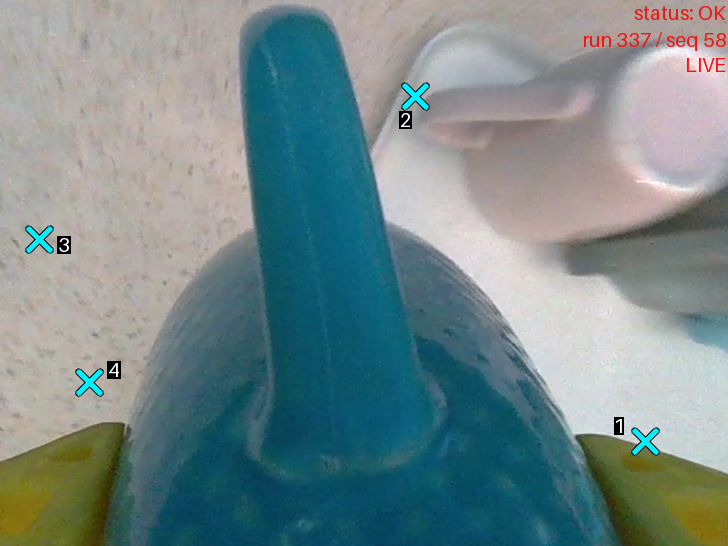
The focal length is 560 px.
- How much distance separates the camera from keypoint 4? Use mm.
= 254
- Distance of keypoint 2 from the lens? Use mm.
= 280
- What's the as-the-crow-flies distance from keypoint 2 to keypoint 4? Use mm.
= 208
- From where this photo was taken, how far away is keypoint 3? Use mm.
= 249
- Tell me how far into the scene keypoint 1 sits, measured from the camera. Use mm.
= 306
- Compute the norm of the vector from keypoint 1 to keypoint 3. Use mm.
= 324
